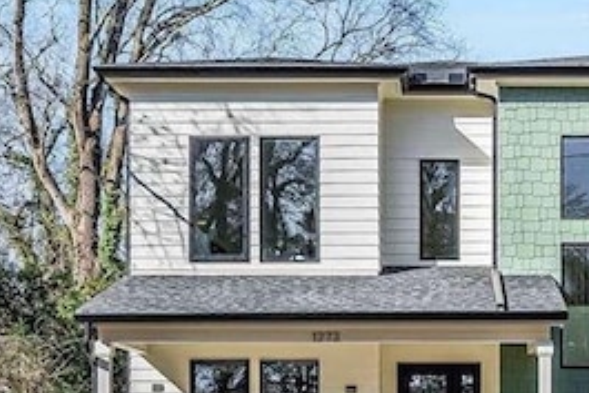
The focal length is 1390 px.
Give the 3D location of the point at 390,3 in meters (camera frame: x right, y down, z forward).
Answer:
(2.26, -4.54, 32.94)

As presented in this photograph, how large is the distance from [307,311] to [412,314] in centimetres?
126

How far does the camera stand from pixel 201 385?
1863cm

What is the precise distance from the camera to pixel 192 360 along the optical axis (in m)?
18.6

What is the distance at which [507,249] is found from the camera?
60.8 feet

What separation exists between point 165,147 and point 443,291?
427cm

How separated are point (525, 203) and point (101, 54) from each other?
15221mm

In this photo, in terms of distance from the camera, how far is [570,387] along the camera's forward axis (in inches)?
713

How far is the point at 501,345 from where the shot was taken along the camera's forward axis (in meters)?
18.3

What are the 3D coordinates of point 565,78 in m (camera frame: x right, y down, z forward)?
(3.62, -1.58, 18.44)

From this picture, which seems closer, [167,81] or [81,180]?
[167,81]

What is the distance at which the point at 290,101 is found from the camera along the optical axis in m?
18.8

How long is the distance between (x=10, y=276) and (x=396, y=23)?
10.8 m

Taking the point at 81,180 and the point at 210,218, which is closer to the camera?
the point at 210,218

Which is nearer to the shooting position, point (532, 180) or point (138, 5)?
point (532, 180)

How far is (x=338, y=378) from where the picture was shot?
60.5ft

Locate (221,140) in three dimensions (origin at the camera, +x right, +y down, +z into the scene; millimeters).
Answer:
(-970, -739, 18933)

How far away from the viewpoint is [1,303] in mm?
28204

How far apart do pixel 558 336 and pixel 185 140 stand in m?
5.64

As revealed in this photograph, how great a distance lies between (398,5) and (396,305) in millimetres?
16912

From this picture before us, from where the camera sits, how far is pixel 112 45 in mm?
31486
